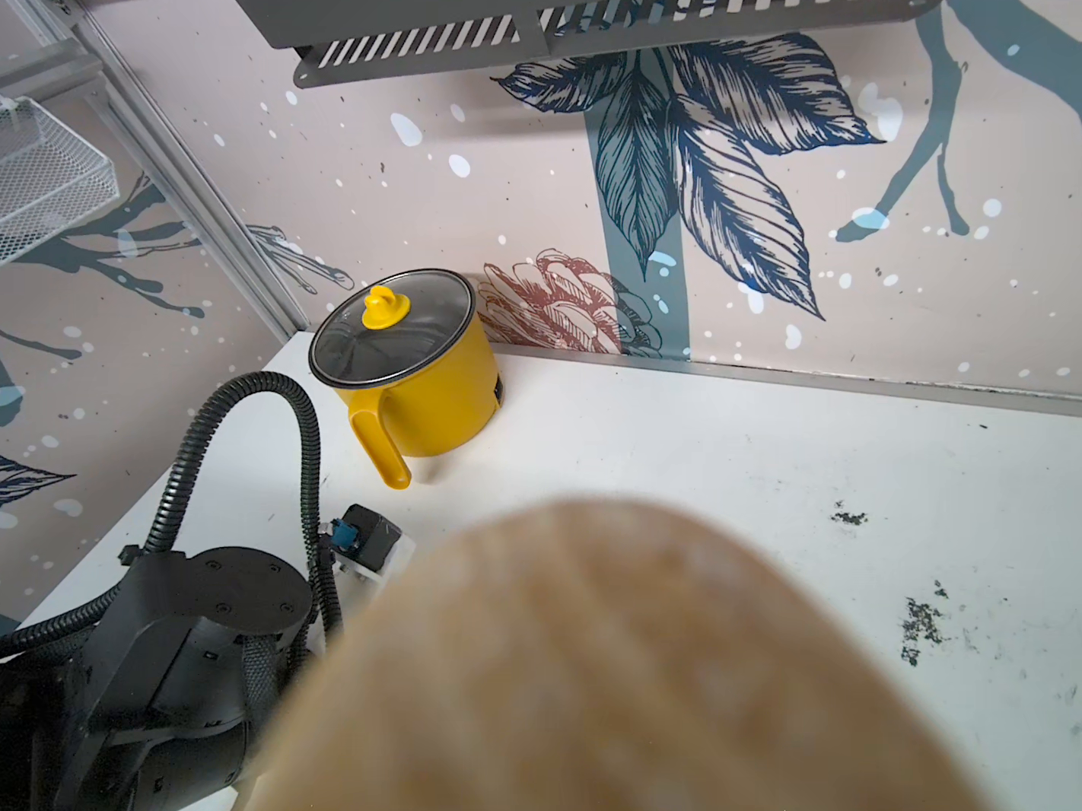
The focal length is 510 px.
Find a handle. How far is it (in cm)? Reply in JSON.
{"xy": [367, 425], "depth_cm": 46.4}
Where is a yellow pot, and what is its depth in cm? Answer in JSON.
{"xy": [398, 349], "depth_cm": 48.6}
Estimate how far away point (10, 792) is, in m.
0.202
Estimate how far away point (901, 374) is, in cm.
53.9
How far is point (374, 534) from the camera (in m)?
0.342
